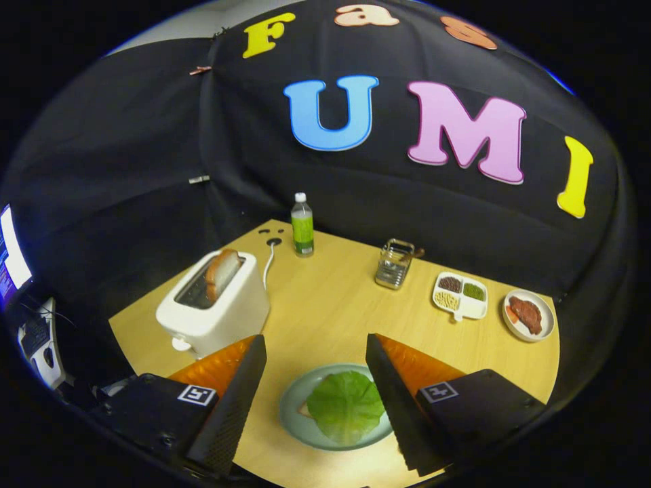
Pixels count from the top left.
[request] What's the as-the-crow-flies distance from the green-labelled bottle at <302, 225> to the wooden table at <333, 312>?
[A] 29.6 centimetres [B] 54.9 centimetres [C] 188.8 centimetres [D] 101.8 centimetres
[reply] A
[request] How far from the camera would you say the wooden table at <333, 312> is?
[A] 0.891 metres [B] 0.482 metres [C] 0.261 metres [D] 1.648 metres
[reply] B
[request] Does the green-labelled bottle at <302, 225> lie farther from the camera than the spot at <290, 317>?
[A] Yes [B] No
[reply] A
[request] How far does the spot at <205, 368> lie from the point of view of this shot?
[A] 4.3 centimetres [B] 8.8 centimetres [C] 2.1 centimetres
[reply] B
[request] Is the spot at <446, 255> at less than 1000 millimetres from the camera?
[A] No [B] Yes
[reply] B
